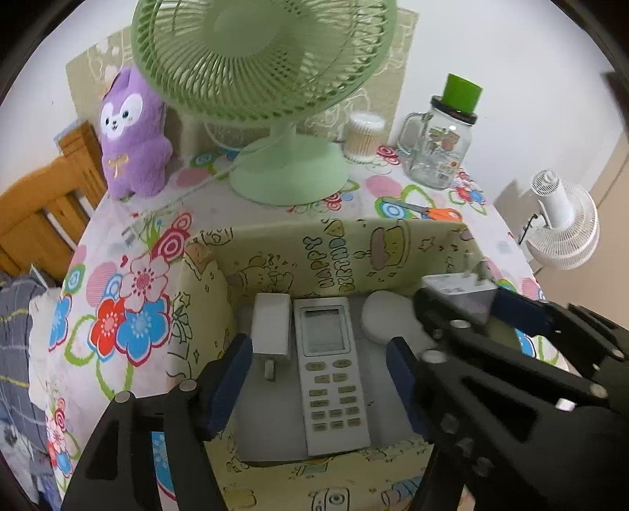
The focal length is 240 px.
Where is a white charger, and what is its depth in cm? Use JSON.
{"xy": [270, 324], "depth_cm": 15.9}
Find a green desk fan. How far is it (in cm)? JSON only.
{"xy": [287, 173], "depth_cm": 29.1}
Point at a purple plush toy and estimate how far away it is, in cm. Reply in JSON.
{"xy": [132, 134], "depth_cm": 21.2}
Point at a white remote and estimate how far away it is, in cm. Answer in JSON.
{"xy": [328, 366], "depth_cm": 16.4}
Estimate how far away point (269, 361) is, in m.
0.154
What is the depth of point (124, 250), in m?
0.235
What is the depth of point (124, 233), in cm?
24.9
